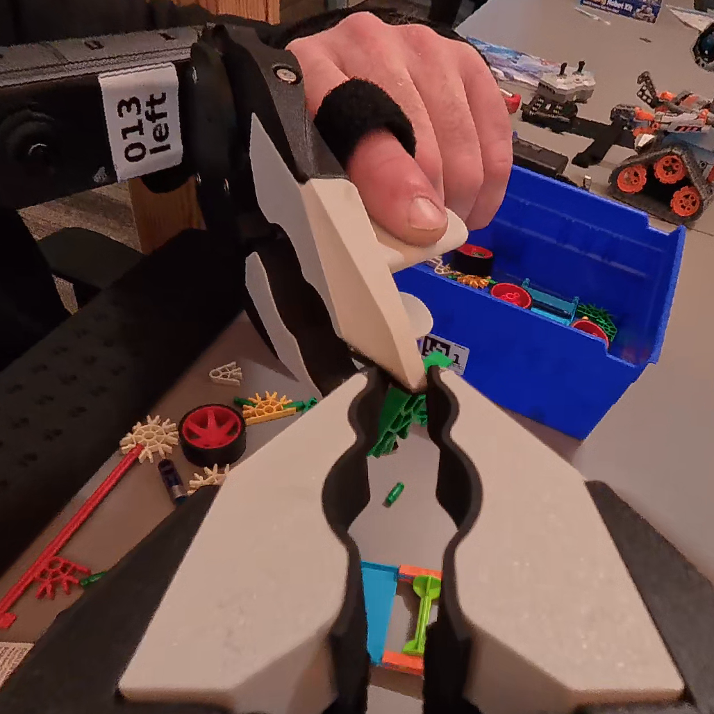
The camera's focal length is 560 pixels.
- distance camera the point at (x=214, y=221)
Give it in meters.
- approximately 0.245 m
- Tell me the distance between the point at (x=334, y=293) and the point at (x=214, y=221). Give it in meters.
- approximately 0.109 m
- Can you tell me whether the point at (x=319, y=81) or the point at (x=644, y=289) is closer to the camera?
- the point at (x=319, y=81)
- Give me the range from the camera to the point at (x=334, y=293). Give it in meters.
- approximately 0.156 m
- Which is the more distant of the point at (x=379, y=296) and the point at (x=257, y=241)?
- the point at (x=257, y=241)
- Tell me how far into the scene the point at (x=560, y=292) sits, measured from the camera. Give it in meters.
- approximately 0.570 m
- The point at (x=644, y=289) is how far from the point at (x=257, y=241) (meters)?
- approximately 0.419 m
